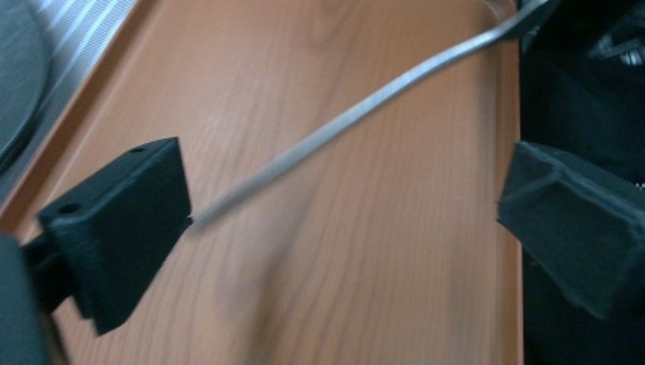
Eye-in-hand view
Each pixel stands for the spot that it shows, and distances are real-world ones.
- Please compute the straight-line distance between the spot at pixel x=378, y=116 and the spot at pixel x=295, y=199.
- 7.9 cm
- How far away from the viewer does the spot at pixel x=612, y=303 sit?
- 6.0 cm
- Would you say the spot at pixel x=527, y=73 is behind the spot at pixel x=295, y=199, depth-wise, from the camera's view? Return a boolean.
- True
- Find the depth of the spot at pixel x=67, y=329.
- 15.4 cm
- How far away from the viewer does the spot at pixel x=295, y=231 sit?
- 18.3 cm
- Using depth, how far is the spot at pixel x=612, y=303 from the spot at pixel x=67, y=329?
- 20.2 cm
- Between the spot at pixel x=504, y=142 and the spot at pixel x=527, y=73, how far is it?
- 7.5 cm
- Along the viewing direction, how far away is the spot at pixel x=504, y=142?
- 21.6 cm
